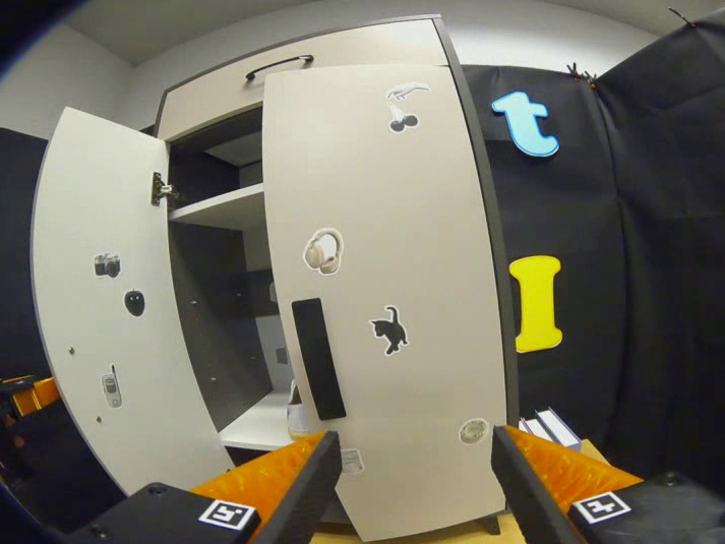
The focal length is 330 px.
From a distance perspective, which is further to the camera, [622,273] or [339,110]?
[622,273]

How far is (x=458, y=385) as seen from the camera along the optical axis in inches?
14.80

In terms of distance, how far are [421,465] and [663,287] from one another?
906 mm

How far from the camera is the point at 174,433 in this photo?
0.380m

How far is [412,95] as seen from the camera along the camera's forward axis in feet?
1.233

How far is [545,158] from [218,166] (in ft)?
3.039

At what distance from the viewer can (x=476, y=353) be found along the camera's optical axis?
374 mm

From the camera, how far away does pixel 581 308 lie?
33.84 inches

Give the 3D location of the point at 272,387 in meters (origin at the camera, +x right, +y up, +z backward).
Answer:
(-0.234, -0.321, -0.745)

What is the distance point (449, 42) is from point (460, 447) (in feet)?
2.286

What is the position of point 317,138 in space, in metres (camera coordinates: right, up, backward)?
(-0.060, 0.187, -0.373)

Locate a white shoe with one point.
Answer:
[299,415]

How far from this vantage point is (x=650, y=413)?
659mm

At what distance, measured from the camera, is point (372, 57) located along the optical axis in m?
0.400

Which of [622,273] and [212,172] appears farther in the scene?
[622,273]

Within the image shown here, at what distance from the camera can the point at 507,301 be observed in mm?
375

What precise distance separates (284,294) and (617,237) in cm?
105.6

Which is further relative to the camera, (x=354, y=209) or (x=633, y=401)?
(x=633, y=401)
